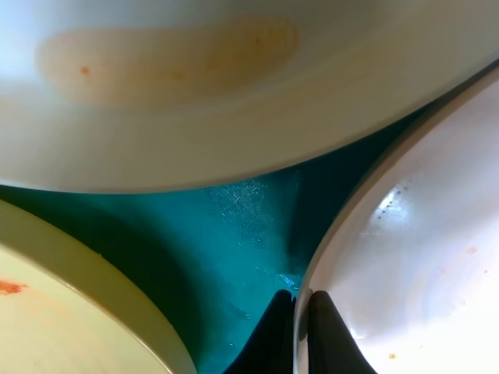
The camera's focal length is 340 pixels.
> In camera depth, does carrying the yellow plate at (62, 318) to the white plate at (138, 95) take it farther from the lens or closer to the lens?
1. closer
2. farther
1. closer
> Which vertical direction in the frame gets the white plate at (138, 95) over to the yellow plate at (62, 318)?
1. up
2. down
2. down
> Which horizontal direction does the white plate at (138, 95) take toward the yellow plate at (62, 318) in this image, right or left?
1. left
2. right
1. left
